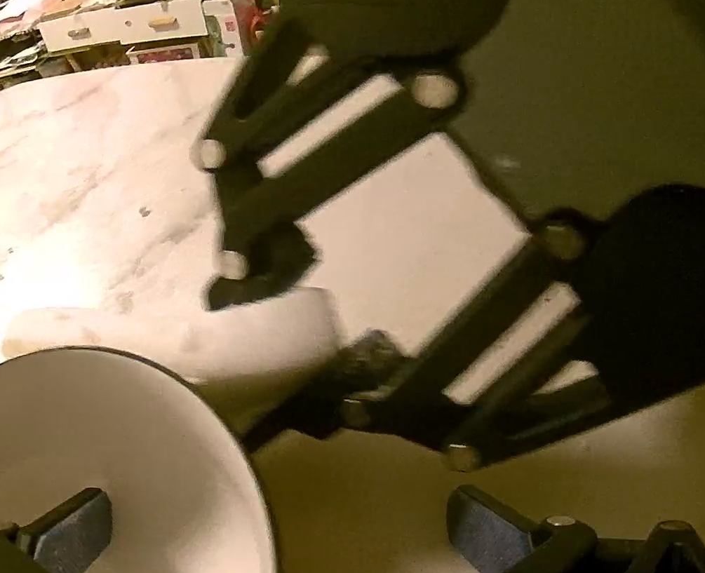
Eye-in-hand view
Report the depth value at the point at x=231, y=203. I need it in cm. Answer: Looks like 14 centimetres.
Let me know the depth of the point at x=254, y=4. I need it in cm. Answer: It's about 173 centimetres away.
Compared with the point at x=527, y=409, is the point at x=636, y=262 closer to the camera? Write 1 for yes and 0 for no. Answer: 1
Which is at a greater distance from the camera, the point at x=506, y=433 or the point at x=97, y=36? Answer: The point at x=97, y=36 lies farther out.
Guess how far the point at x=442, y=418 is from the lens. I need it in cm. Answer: About 14 centimetres from the camera.
